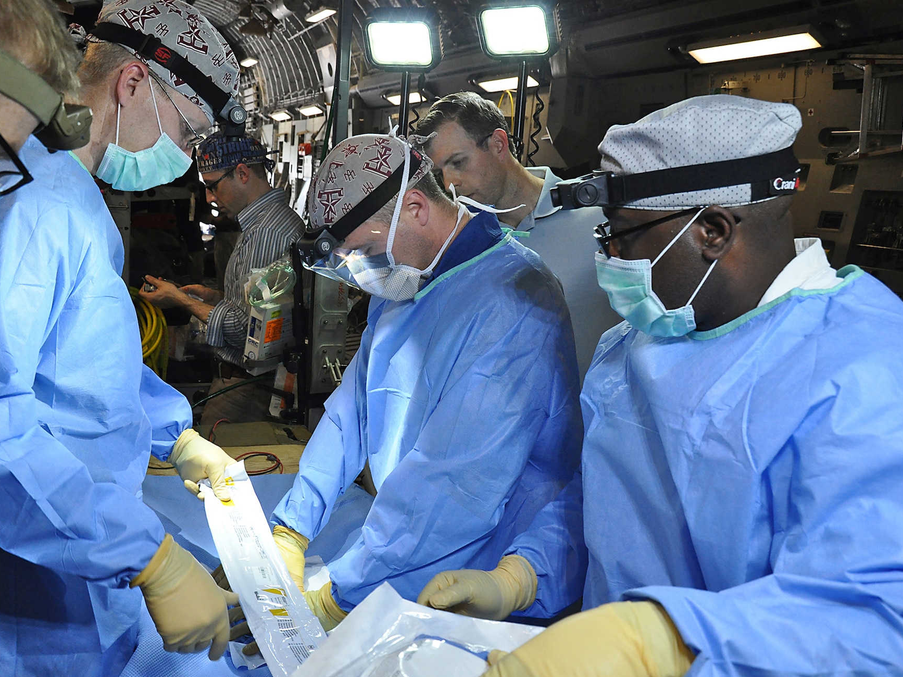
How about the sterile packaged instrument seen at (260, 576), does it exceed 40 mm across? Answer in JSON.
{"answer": true}
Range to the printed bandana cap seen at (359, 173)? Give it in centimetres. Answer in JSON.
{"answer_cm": 120.7}
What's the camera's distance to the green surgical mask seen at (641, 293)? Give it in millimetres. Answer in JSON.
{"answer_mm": 898}
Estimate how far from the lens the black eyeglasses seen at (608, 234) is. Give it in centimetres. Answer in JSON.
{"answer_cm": 93.3}
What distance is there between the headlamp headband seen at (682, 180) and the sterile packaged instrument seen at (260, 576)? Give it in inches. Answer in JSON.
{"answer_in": 25.6}
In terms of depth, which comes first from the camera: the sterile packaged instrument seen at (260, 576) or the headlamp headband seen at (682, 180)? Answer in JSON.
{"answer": "headlamp headband"}
